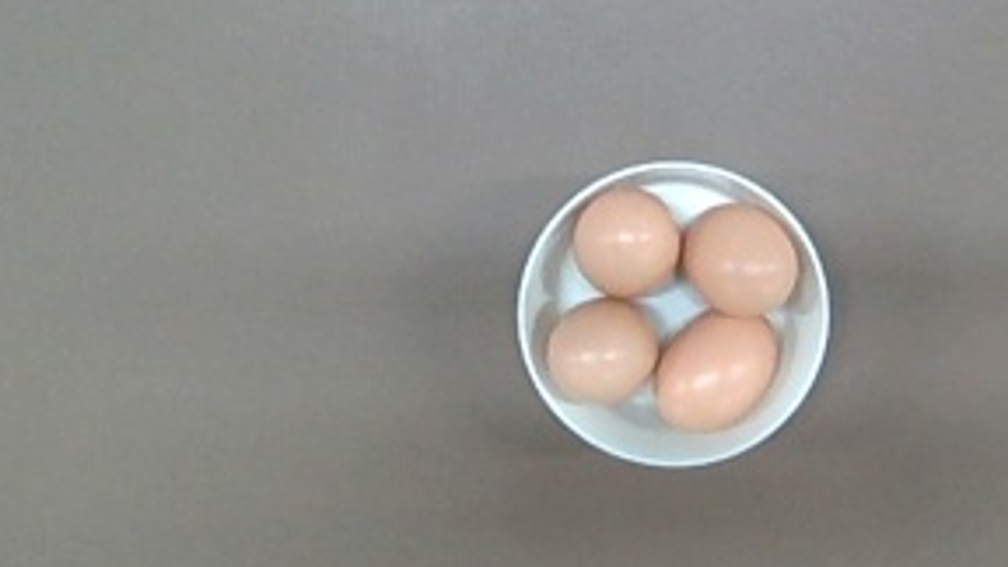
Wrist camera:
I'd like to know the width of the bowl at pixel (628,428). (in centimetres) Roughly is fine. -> about 12 cm
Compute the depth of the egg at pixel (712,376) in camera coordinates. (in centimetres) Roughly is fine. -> about 52 cm
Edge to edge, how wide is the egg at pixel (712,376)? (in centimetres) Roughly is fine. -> about 4 cm
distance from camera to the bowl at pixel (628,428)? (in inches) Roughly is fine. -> about 21 in
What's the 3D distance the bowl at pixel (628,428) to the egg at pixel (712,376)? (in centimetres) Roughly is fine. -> about 4 cm
